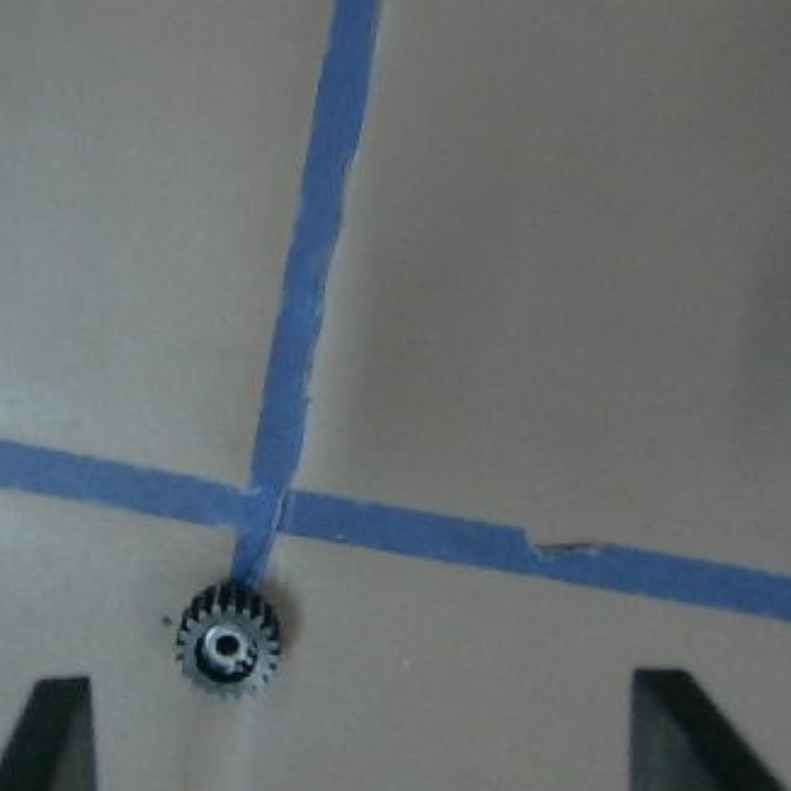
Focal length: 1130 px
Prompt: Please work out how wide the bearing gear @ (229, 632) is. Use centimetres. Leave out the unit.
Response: 2

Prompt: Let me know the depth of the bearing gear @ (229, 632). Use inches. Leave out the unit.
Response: 9

